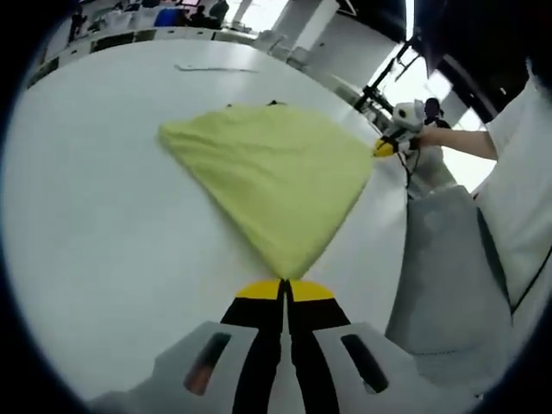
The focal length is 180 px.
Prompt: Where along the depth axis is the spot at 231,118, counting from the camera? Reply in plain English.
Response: The picture puts the spot at 231,118 at a depth of 8.7 in.

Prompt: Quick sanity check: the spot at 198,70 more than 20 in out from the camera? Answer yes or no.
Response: No

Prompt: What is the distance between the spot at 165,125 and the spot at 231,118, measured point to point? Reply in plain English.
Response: Between the spot at 165,125 and the spot at 231,118, the distance is 3.5 in.

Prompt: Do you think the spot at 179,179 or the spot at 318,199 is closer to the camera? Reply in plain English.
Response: Of the spot at 179,179 and the spot at 318,199, nearest the camera position is the spot at 179,179.

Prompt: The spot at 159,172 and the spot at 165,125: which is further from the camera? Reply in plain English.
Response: Between the spot at 159,172 and the spot at 165,125, the more distant from the lens is the spot at 165,125.

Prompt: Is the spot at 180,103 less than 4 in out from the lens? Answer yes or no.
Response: No

